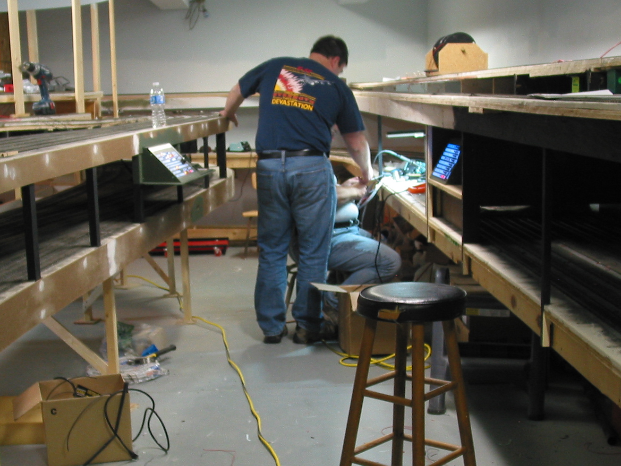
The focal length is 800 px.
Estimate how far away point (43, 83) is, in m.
5.21
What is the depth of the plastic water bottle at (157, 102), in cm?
519.5
